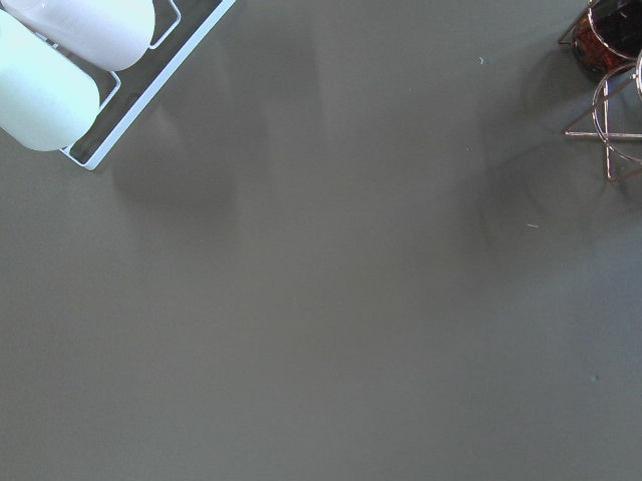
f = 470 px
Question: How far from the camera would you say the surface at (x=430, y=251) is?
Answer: 16.5 in

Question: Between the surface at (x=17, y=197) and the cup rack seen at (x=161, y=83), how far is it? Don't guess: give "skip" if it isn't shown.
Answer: 6.8 in

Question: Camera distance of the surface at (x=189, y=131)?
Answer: 17.4 in

